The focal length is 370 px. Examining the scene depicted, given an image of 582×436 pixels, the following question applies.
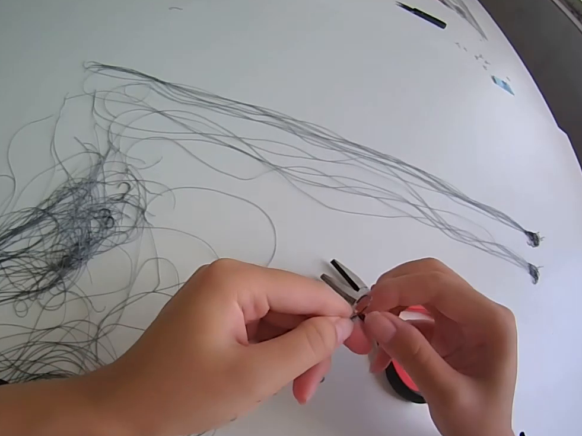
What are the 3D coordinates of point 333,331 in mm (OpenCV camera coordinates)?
(18, 46, 144)

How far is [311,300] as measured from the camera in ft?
0.481

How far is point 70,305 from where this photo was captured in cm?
19.3

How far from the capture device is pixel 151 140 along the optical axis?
0.882ft

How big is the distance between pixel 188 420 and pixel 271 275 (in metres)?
0.065

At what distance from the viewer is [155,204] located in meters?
0.245

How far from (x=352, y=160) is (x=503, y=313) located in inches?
7.72

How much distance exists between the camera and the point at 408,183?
0.326m

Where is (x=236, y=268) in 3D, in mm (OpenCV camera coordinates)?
(-21, 20, 139)

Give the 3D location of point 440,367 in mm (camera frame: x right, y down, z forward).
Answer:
(69, 63, 143)

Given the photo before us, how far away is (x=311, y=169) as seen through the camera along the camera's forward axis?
0.299 meters

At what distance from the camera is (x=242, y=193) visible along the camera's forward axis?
0.882ft

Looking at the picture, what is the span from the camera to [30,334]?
0.179 meters

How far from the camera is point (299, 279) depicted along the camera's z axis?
0.149 metres

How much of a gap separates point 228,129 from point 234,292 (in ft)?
0.638
